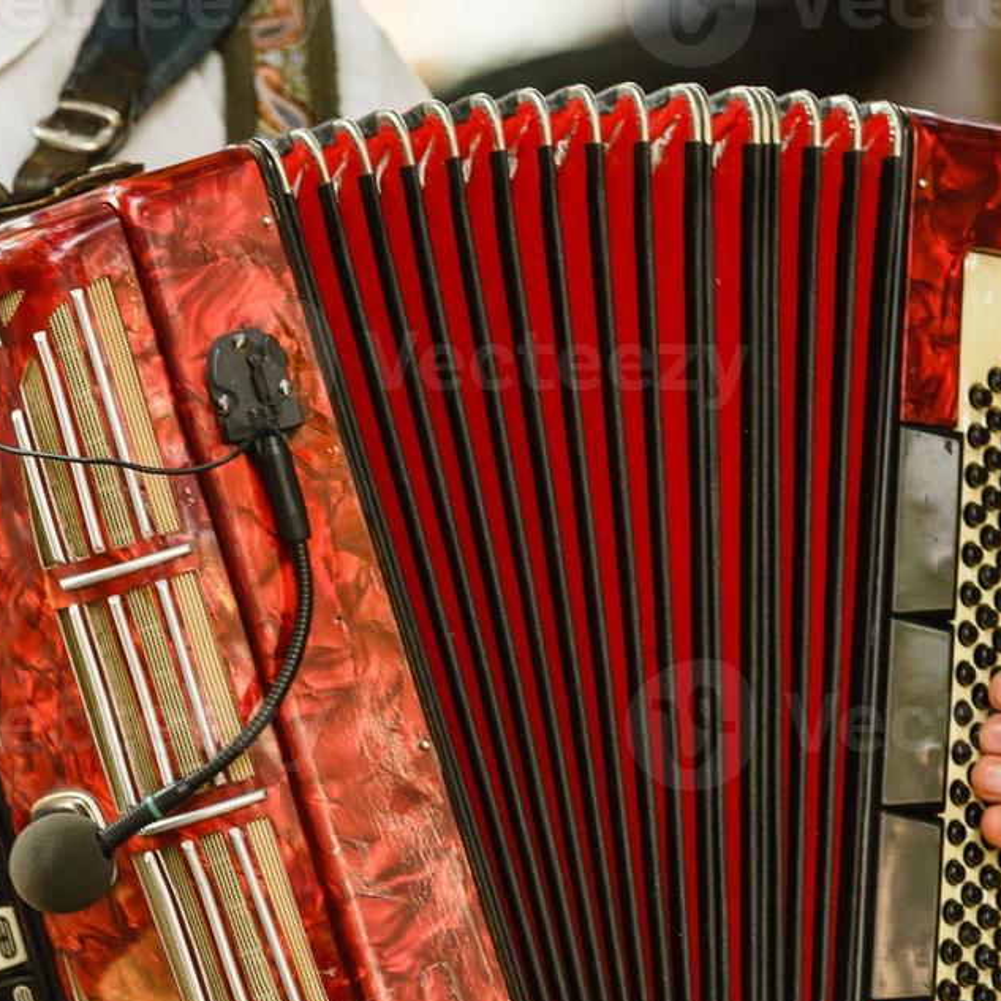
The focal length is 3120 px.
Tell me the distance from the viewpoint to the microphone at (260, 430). It's about 0.990 meters away.
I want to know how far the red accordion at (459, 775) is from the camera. Approximately 1.025 meters.
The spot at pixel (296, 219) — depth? 1.001 meters, roughly.
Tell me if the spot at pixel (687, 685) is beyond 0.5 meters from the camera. yep
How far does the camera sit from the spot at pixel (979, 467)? 1.084 meters.
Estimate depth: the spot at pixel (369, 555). The depth is 1.008 meters.
